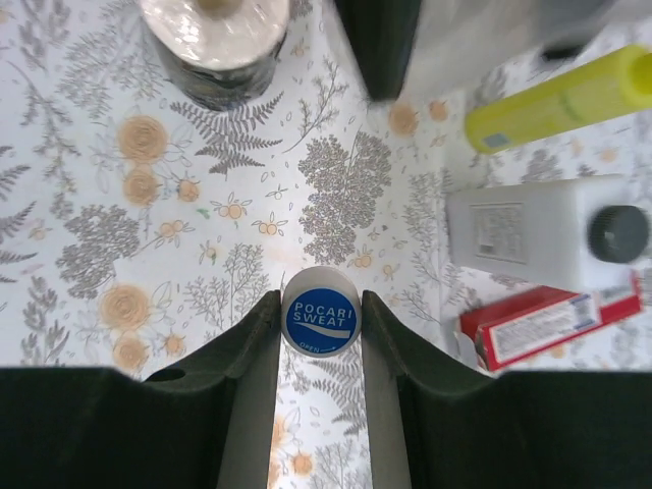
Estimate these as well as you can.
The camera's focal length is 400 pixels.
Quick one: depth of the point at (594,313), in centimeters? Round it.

40 centimeters

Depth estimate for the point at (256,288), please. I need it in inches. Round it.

15 inches

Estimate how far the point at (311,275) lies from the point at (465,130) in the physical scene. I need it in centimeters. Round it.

32 centimeters

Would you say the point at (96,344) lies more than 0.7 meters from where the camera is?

No

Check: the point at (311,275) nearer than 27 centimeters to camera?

Yes

